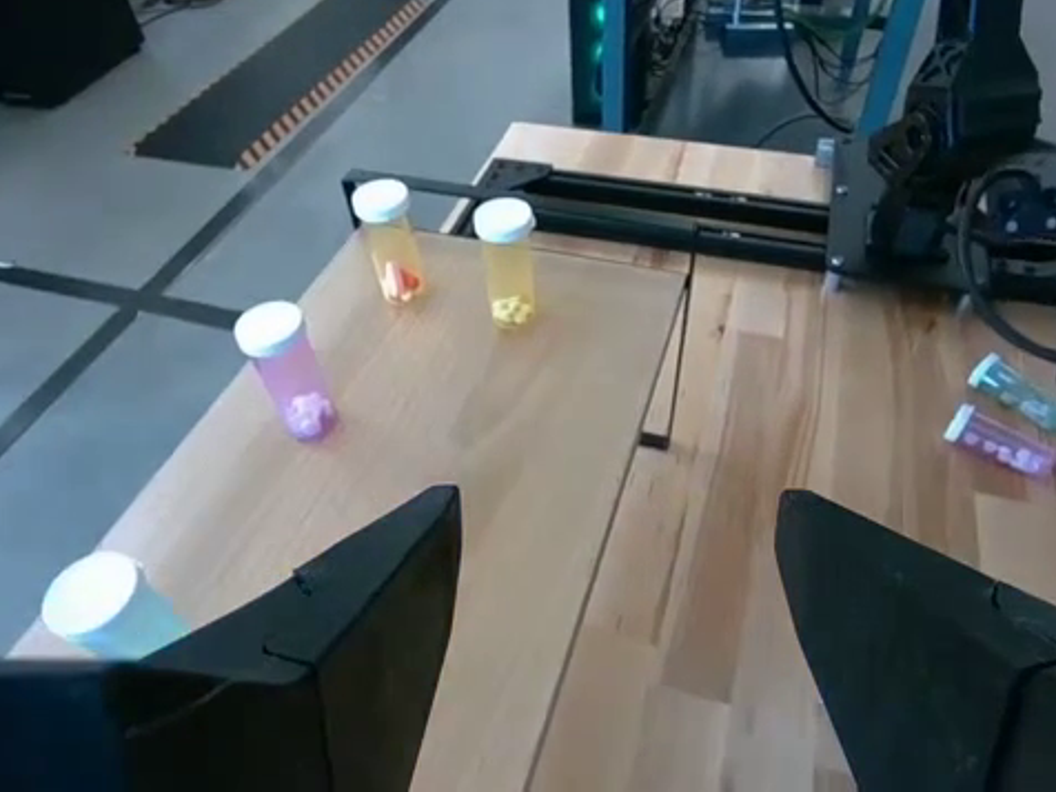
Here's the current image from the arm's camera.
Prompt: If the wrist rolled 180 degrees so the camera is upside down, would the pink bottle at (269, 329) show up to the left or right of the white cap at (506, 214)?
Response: Right

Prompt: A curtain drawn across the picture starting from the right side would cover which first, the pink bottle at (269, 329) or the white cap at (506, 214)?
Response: The white cap

